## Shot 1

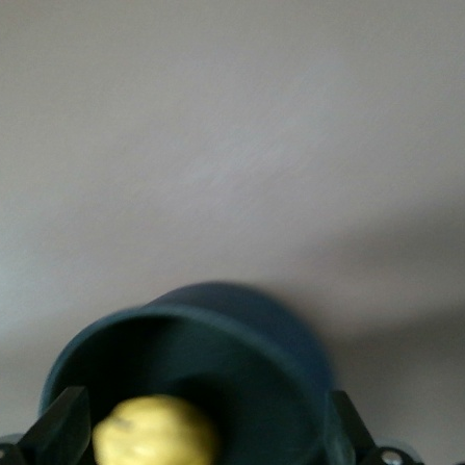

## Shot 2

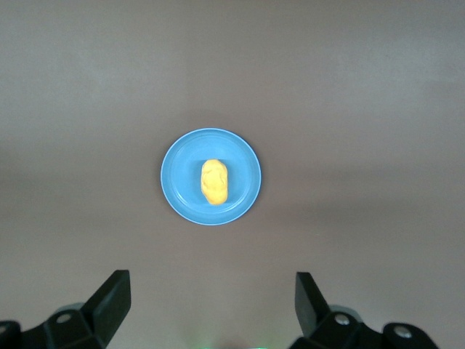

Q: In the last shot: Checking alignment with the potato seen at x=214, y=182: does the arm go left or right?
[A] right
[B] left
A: B
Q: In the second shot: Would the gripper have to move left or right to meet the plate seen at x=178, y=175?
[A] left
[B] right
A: A
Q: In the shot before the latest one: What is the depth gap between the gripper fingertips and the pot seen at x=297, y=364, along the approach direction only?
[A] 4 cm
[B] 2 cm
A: A
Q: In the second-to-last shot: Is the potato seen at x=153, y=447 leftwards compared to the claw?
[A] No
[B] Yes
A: B
